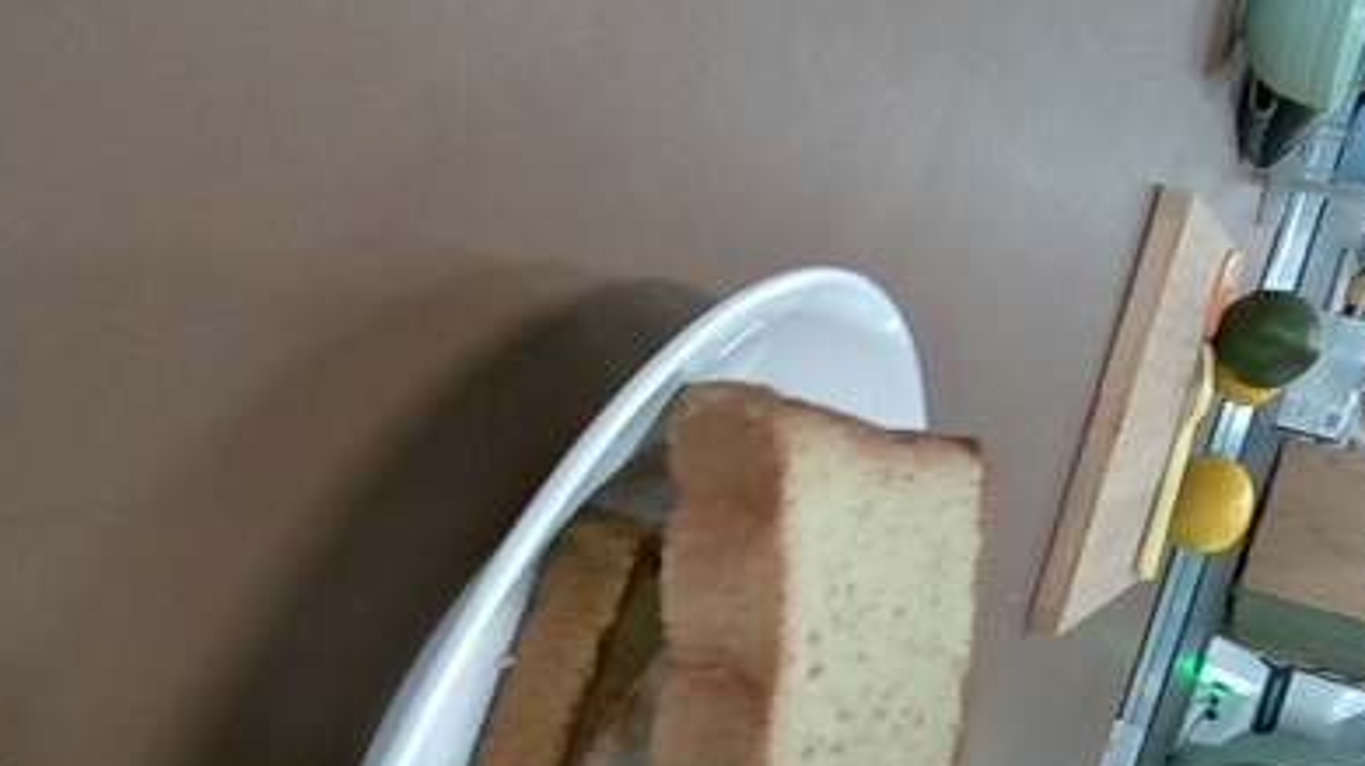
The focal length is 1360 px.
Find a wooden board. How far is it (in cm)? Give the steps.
Position in the image: (1146, 379)
Edge pixels: (1076, 619), (1201, 204)
Size in the image = √((1201 − 1076)² + (619 − 204)²) = 433 px
True size ≈ 23.3 cm
Depth = focal length × true size / size in the image = 1360 × 23.3 / 433 = 73.2 cm
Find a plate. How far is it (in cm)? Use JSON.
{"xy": [820, 337], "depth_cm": 24.6}
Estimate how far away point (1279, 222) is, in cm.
119.2
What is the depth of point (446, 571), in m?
0.214
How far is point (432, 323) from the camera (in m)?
0.192
